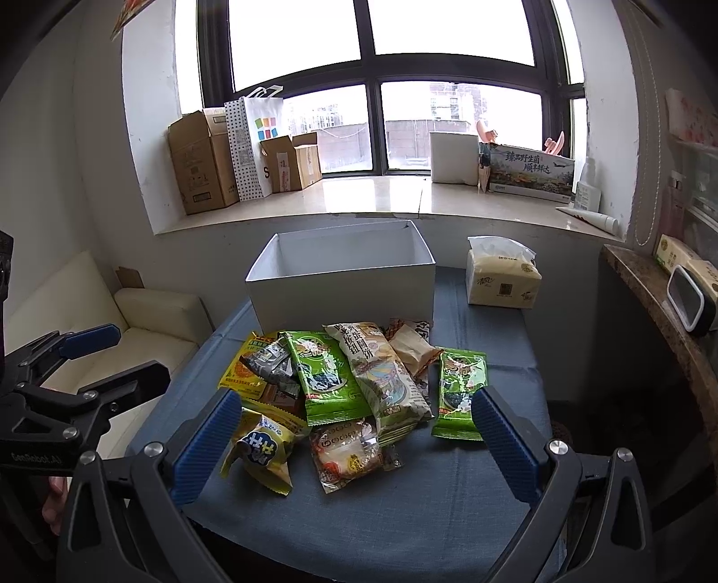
**is the point at (255, 290) closer than 20 centimetres to the camera
Reply YES or NO.**
NO.

**Of the point at (398, 300) and the point at (462, 138), which one is farther from the camera?**
The point at (462, 138).

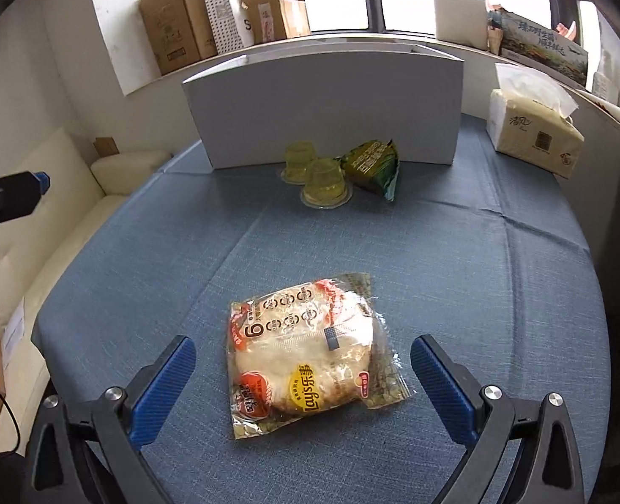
**is the point at (246, 402) closer than 5 centimetres to the camera
Reply YES or NO.**
NO.

**Of the point at (189, 440) and the point at (436, 264), which one is farther from the camera?**
The point at (436, 264).

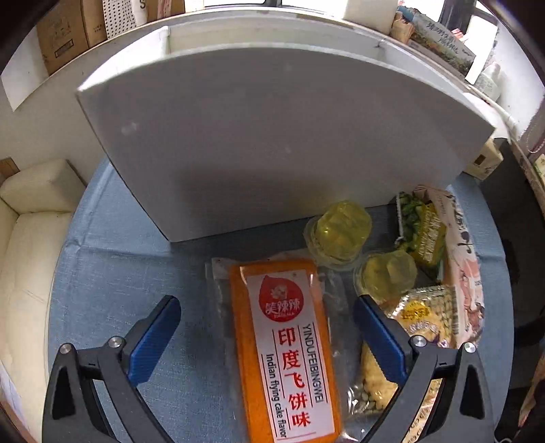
**is the point at (127, 301) closer than 20 centimetres to the camera
Reply YES or NO.**
YES.

**Of the point at (157, 326) and the point at (118, 329), which one is farther from the camera?**
The point at (118, 329).

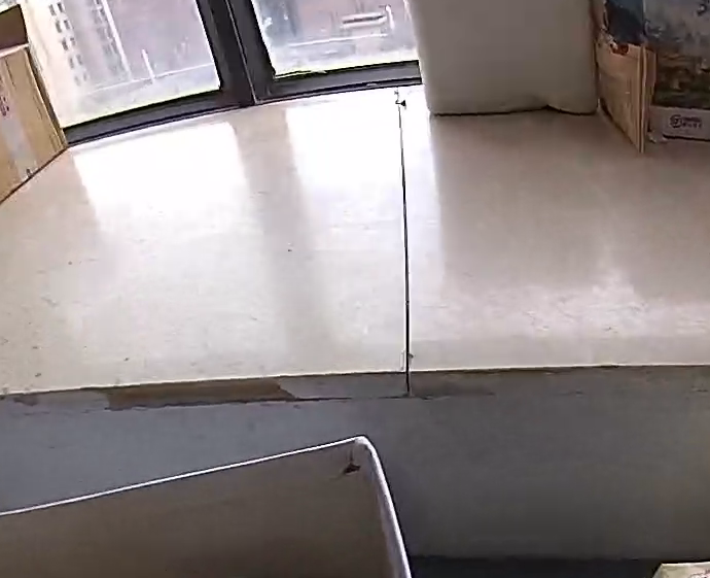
**is the point at (609, 556) closer than 20 centimetres to the camera
Reply YES or NO.**
NO.

**Of the point at (649, 373) and the point at (258, 337), which one is farther from the camera?**
The point at (258, 337).

